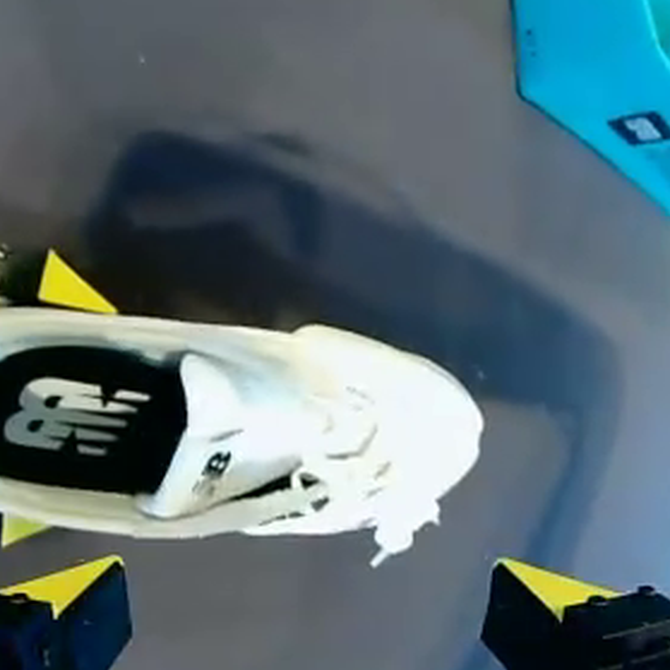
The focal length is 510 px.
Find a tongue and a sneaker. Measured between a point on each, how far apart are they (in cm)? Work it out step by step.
Tongue: pixel (241, 440), depth: about 15.9 cm
Sneaker: pixel (145, 428), depth: about 21.0 cm
Offset in the image plane: about 5.0 cm
Depth offset = 21.0 - 15.9 = 5.1 cm
Straight-line distance = sqrt(offset in the image plane^2 + depth offset^2) = sqrt(5.0^2 + 5.1^2) = 7.1 cm
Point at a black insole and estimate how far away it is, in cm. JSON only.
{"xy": [61, 416], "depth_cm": 18.9}
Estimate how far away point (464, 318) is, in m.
0.341
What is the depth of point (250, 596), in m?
0.283
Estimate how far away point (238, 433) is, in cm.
15.6
